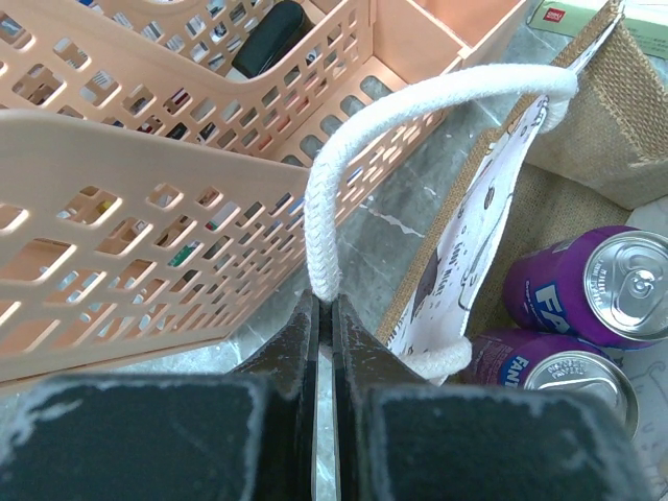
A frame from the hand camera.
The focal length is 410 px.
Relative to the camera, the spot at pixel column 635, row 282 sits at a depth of 0.20 m.
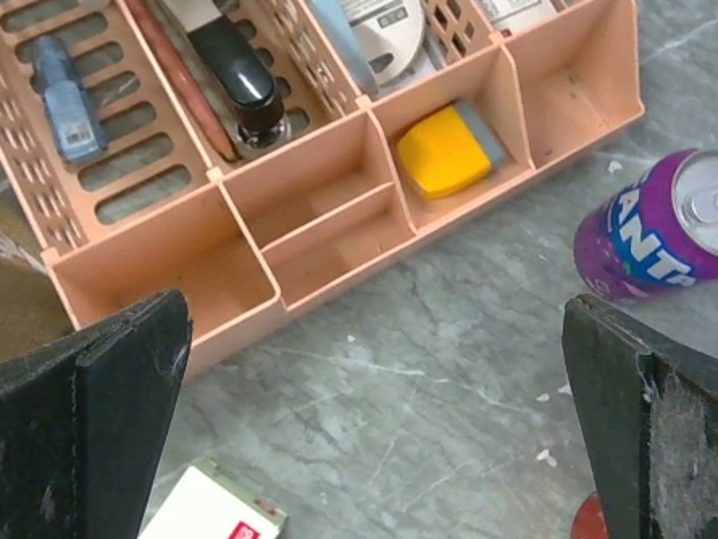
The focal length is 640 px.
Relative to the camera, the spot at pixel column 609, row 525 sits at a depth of 0.12 m.
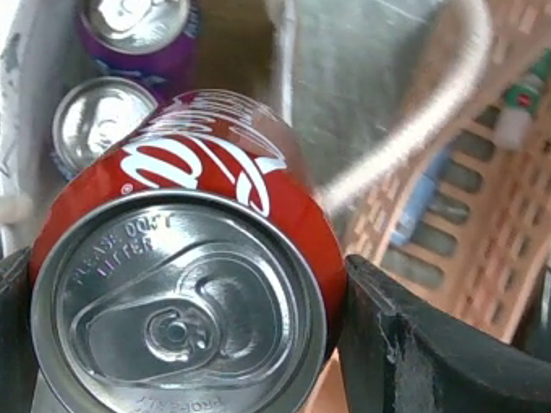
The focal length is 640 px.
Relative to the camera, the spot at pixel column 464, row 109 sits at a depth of 0.31 m.
